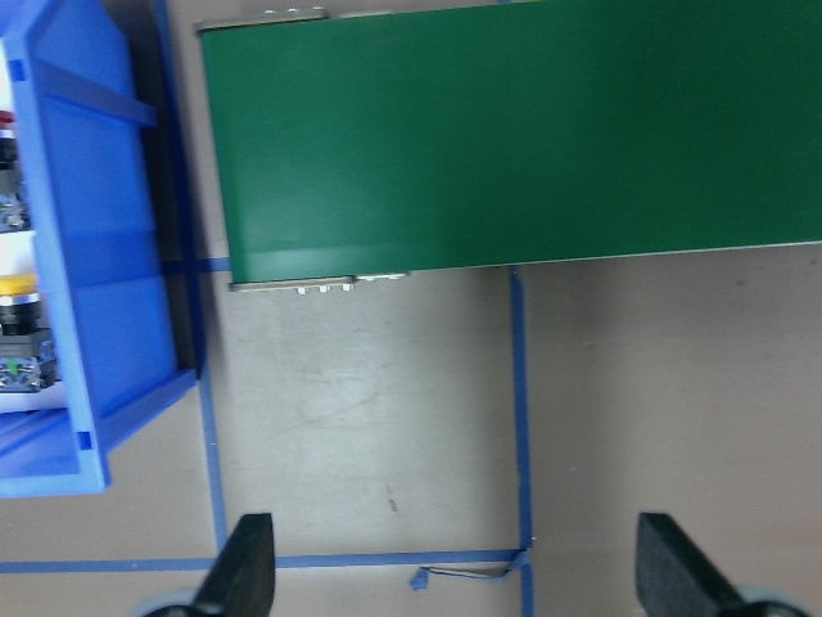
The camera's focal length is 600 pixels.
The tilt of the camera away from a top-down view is 9 deg.
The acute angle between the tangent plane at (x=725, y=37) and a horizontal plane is 1 deg.
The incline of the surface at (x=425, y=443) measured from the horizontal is 0 deg.
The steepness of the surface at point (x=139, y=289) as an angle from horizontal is 89 deg.
